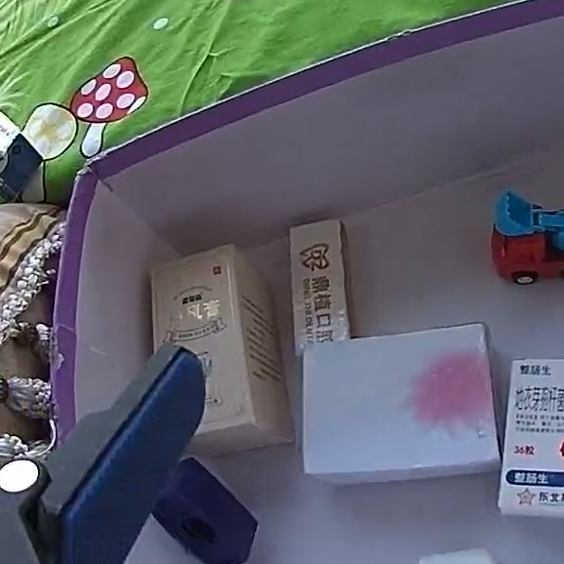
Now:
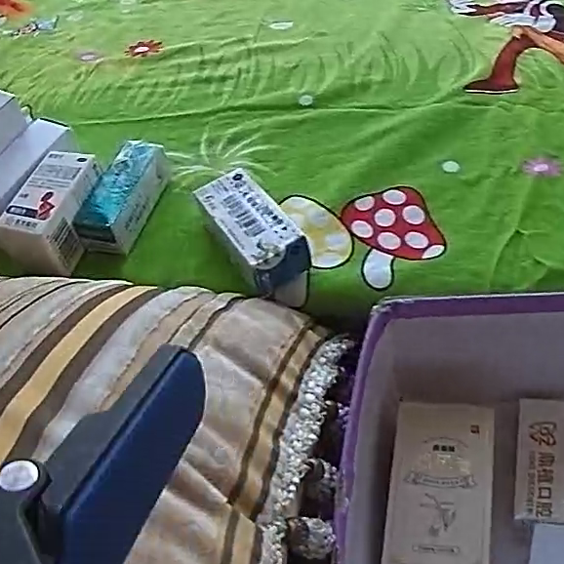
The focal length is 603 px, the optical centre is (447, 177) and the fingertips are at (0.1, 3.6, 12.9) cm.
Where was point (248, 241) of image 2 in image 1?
out of view
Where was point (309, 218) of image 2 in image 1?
[46, 119]
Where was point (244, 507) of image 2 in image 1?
out of view
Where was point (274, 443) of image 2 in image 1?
out of view
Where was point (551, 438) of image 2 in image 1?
[324, 260]
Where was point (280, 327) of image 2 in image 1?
[10, 219]
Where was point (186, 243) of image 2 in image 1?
out of view
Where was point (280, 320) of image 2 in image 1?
[13, 214]
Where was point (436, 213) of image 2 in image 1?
[144, 69]
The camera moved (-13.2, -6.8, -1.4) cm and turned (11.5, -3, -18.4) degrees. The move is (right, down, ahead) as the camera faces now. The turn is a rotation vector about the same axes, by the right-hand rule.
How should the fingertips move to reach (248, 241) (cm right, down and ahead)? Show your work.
In image 1: out of view, so can't triangulate
Depth by eye ≈ 28.7 cm
Right of the camera ≈ -9.9 cm
Down from the camera ≈ 3.2 cm
Offset = (right, down, depth) − fingertips = (-9.9, 3.2, 28.7) − (0.1, 3.6, 12.9) = (-10.0, -0.4, 15.8) cm
Between the fingers? no
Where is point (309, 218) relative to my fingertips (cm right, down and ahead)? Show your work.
In image 1: (46, 119)
Lens distortion: too large to triangulate
Depth by eye ≈ 33.3 cm
Right of the camera ≈ -7.8 cm
Down from the camera ≈ 2.3 cm
Offset = (right, down, depth) − fingertips = (-7.8, 2.3, 33.3) − (0.1, 3.6, 12.9) = (-7.9, -1.3, 20.4) cm
Between the fingers? no
